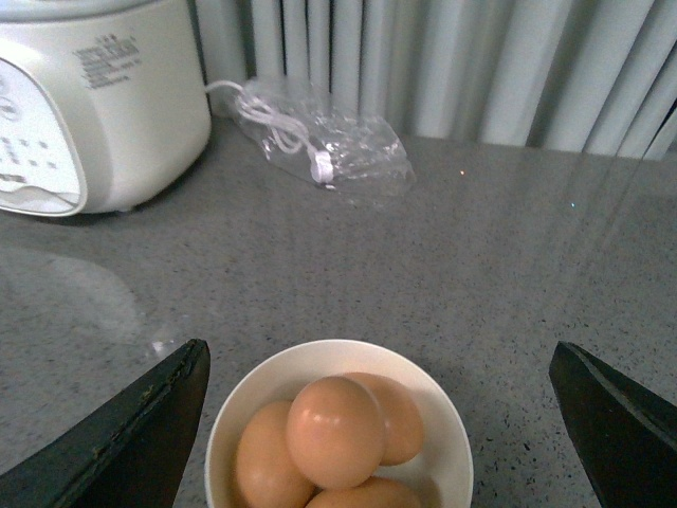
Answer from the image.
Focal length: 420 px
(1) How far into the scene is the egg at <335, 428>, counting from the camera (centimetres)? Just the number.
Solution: 15.9
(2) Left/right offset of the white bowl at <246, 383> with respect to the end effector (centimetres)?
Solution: 5.4 to the left
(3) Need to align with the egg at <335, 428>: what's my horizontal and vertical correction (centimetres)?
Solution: 0.9 to the left, 6.6 down
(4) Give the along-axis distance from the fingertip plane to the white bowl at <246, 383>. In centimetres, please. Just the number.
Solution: 7.3
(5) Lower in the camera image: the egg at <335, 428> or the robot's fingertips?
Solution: the egg at <335, 428>
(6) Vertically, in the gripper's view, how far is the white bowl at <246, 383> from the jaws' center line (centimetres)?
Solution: 8.7 down
